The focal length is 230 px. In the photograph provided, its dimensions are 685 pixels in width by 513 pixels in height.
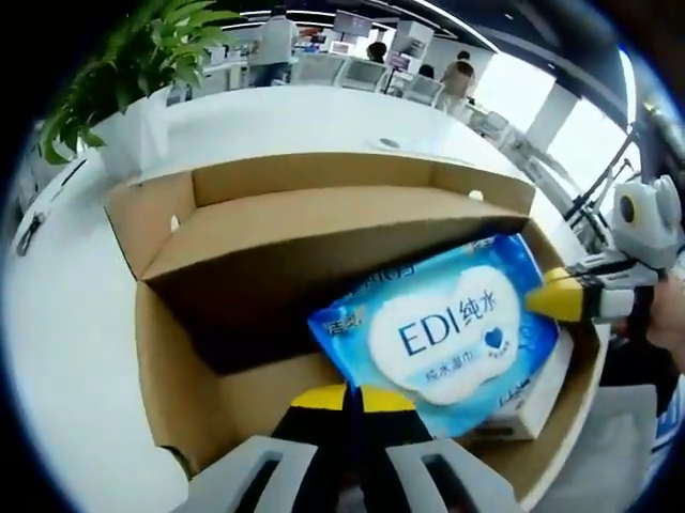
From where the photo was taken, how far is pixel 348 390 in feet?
0.331

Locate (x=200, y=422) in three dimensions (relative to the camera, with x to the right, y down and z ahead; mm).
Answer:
(-68, 63, 67)

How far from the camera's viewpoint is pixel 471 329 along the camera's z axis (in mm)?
124

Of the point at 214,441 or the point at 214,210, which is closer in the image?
the point at 214,441

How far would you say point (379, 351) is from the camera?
11.5 centimetres

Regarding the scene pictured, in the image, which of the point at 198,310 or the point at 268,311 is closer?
the point at 198,310

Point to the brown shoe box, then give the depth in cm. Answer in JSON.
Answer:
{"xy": [177, 321], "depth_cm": 8.2}

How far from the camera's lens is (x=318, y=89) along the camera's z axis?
1.933ft

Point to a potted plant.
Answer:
(118, 86)

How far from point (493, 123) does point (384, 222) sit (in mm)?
4823

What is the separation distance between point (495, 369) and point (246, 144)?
0.412m

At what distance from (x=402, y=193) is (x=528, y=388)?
7.67 inches

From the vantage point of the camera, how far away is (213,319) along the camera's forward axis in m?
0.097

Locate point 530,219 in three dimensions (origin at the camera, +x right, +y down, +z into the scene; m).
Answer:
(0.175, -0.060, 0.169)

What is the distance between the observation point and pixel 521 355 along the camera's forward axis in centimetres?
11.9

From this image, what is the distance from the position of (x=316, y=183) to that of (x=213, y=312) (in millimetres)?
177

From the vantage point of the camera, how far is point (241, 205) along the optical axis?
6.25 inches

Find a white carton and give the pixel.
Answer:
(535, 395)

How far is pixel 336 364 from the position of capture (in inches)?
4.36

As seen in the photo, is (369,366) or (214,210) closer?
(369,366)
